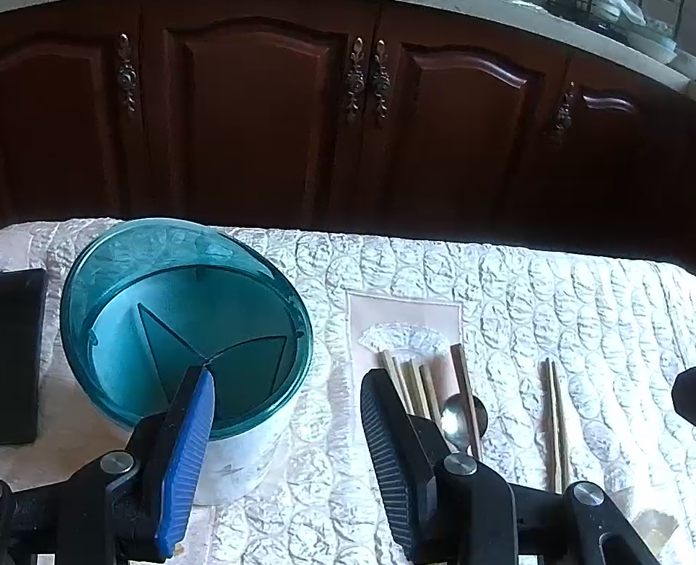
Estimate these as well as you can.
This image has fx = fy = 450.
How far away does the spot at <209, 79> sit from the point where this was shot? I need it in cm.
It's about 68 cm away.
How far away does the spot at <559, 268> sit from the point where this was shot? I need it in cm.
It's about 42 cm away.
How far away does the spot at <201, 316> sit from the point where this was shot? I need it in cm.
It's about 24 cm away.
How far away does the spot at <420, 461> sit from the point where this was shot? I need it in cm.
It's about 8 cm away.
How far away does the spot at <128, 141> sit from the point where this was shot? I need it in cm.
It's about 72 cm away.
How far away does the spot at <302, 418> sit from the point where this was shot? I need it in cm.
It's about 31 cm away.
